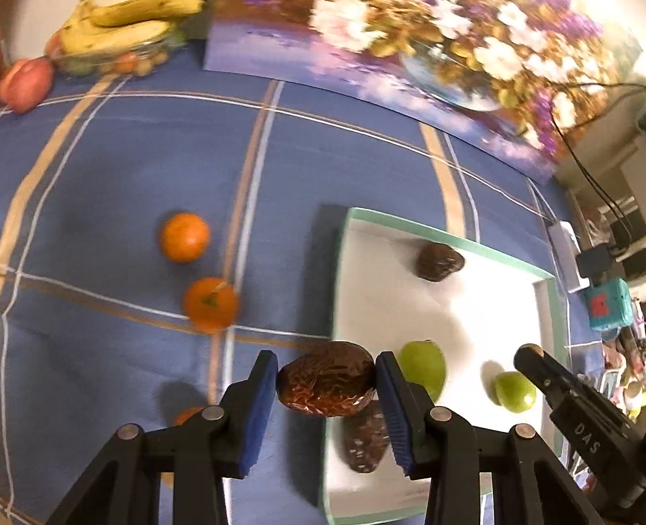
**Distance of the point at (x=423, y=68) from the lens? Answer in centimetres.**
28.4 centimetres

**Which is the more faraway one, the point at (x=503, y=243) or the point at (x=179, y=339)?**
the point at (x=503, y=243)

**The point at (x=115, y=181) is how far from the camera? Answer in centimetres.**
19.2 centimetres

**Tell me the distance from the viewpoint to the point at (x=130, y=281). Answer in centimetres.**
17.2 centimetres

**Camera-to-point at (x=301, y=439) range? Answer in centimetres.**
16.8 centimetres

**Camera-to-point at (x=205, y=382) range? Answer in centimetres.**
16.5 centimetres

